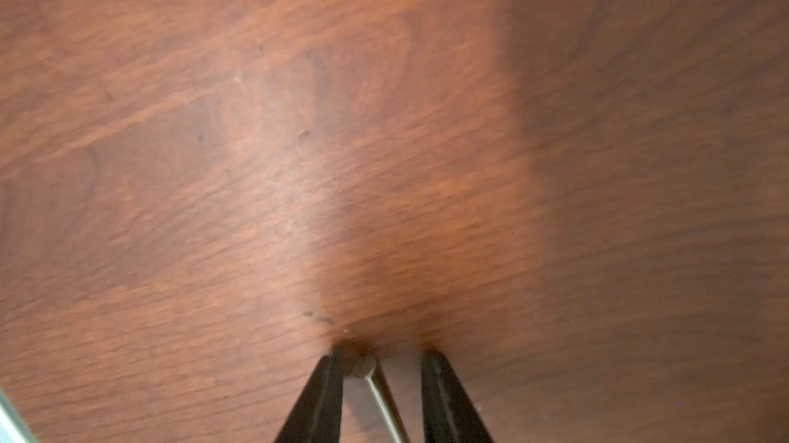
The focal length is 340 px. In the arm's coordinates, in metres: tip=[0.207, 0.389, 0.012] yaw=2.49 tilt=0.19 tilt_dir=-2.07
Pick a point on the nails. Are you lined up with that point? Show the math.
Nails: at (384, 404)
Spot straight below the gripper: (391, 378)
Gap right in the image ≈ -0.002 m
Gap up in the image ≈ -0.004 m
Image right, in the arm's axes = (cos(yaw), sin(yaw)) = (cos(2.49), sin(2.49)) = (-0.795, 0.606)
Image up, in the arm's axes = (-sin(yaw), cos(yaw)) = (-0.606, -0.795)
Move = gap right · image right + gap up · image up = -0.002 · (-0.795, 0.606) + (-0.004) · (-0.606, -0.795) = (0.004, 0.002) m
Target = tip + move = (0.207, 0.389) + (0.004, 0.002) = (0.211, 0.391) m
Distance to move = √(0.004² + 0.002²) = 0.004 m
Lined up (within 0.02 m)? 0.004 < 0.02, so yes
